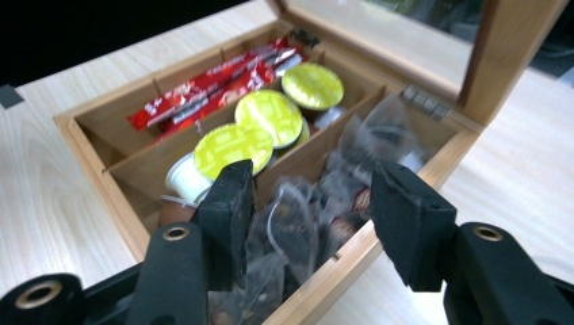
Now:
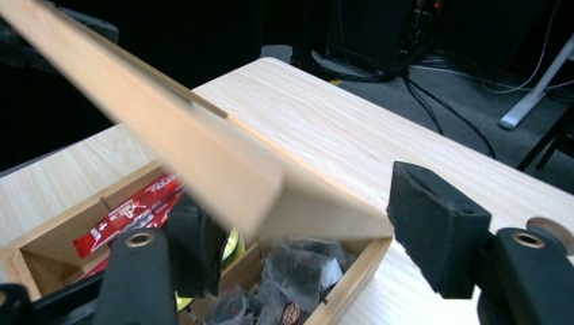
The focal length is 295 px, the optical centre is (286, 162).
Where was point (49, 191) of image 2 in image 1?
[92, 92]
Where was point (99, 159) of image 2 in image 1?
[140, 65]
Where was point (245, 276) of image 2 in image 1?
[308, 168]
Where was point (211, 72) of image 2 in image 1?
hidden
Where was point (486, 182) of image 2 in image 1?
[568, 109]
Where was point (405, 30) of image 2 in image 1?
out of view
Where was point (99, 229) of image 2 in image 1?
[154, 105]
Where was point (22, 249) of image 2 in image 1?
[76, 119]
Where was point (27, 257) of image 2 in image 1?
[81, 129]
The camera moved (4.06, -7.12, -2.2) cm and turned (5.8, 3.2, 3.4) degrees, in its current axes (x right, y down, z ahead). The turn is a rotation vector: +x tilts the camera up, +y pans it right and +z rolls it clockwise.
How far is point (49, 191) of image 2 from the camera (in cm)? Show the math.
Match in image 1: (92, 92)
Lens distortion: small
Corrected for the turn = (92, 92) rotated by (-5.8, -3.2, -3.4) degrees = (68, 133)
Shift in y = 133 - 191 = -58 px
Pixels from centre = 133 - 162 = -29 px
Depth = (focal length * move down - pixels from centre * move ahead) / shift = (295 * (-7.12) - (-29) * (-2.2)) / (-58) = (-2100.4 - 63.8) / (-58) = -2164.2 / (-58) = 37.3 cm
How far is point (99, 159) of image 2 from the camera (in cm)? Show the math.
Match in image 1: (140, 65)
Lens distortion: small
Corrected for the turn = (140, 65) rotated by (-5.8, -3.2, -3.4) degrees = (118, 104)
Shift in y = 104 - 159 = -55 px
Pixels from centre = 104 - 162 = -58 px
Depth = (focal length * move down - pixels from centre * move ahead) / shift = (295 * (-7.12) - (-58) * (-2.2)) / (-55) = (-2100.4 - 127.6) / (-55) = -2228 / (-55) = 40.5 cm
